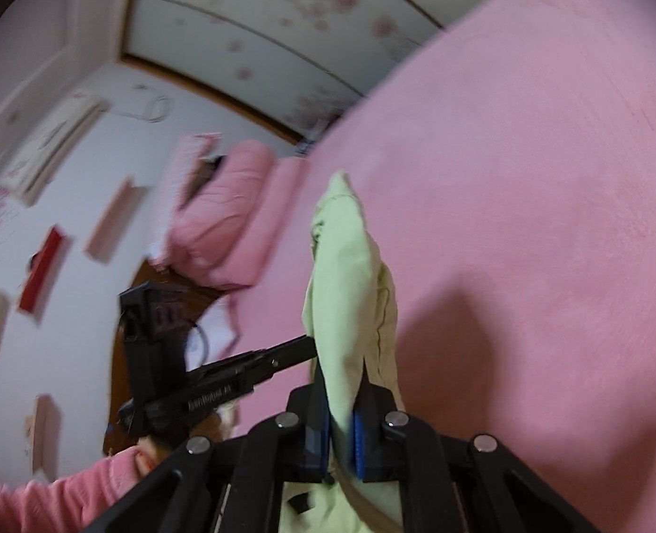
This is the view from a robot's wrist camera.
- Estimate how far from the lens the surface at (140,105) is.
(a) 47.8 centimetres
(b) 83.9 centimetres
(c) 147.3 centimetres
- (c) 147.3 centimetres
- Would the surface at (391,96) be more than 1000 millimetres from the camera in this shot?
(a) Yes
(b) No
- (b) No
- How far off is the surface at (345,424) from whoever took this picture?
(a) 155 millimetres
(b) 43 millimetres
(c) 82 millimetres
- (c) 82 millimetres
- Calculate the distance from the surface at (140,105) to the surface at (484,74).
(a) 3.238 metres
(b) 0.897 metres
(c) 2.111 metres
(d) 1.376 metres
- (c) 2.111 metres
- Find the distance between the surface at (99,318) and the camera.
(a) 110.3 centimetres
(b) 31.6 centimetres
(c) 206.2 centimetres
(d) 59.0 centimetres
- (a) 110.3 centimetres
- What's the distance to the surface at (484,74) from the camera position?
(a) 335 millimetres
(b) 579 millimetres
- (a) 335 millimetres
